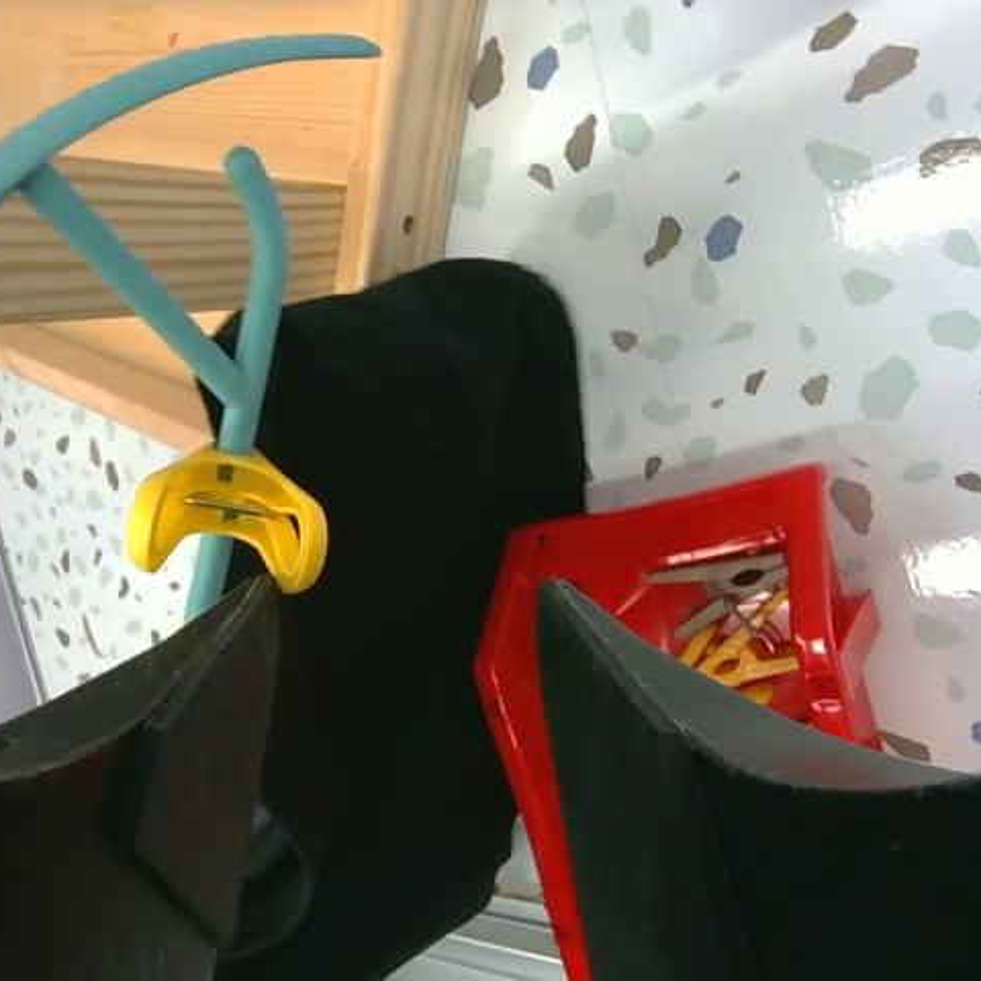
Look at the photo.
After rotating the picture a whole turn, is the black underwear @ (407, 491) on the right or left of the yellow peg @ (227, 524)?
right
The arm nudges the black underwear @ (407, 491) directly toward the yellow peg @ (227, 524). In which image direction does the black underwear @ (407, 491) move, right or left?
left
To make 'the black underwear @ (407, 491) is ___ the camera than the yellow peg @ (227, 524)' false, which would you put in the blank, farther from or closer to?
closer to
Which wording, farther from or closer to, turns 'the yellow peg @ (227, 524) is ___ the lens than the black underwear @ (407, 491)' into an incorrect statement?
farther from
